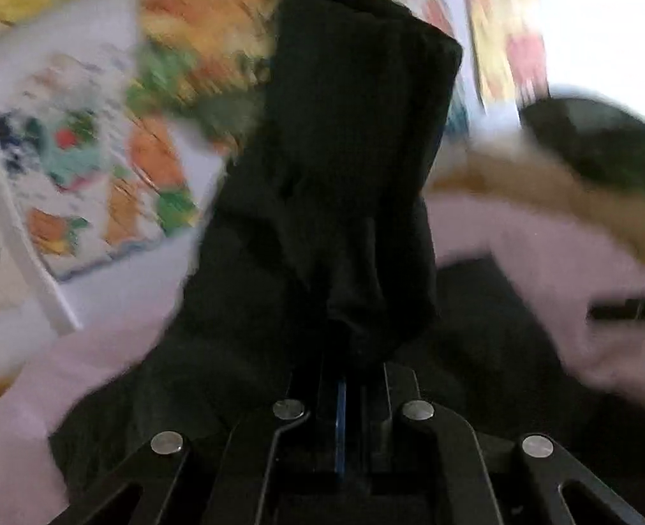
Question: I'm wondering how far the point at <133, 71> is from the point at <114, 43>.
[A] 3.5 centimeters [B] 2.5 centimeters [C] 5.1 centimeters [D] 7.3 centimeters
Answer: [C]

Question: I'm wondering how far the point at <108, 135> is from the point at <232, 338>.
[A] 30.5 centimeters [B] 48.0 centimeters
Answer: [B]

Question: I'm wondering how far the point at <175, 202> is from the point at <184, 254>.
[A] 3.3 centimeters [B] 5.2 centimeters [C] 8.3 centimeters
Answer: [C]

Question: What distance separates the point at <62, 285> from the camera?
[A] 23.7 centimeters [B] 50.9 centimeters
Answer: [B]

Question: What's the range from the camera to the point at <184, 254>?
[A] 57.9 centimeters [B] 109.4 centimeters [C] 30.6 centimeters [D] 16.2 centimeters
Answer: [A]

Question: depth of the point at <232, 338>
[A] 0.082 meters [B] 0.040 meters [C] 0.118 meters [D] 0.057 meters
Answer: [C]

